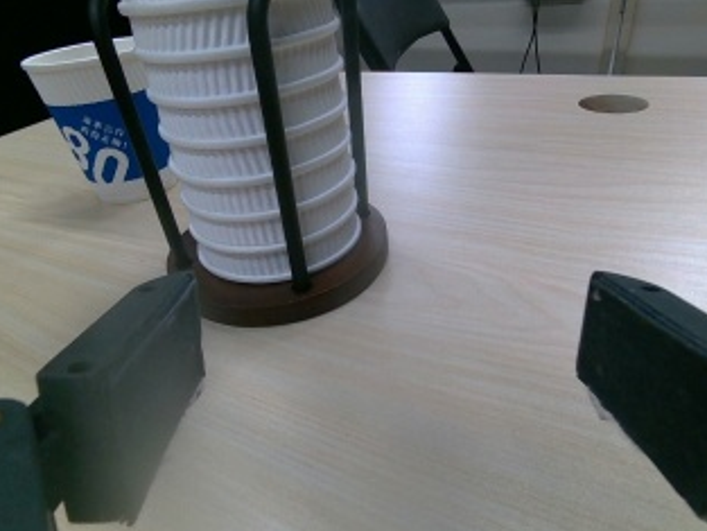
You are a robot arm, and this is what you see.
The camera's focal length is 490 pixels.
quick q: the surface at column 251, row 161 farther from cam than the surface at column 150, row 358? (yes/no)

yes

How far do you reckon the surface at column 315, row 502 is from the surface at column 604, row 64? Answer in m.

They're about 1.607 m apart.

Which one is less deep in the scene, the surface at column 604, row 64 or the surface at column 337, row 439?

It looks like the surface at column 337, row 439 is nearer.

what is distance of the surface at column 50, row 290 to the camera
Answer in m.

Looks like 0.245 m.

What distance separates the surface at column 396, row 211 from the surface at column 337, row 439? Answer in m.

The distance is about 0.151 m.

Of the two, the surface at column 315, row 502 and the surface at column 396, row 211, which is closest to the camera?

The nearer one is the surface at column 315, row 502.

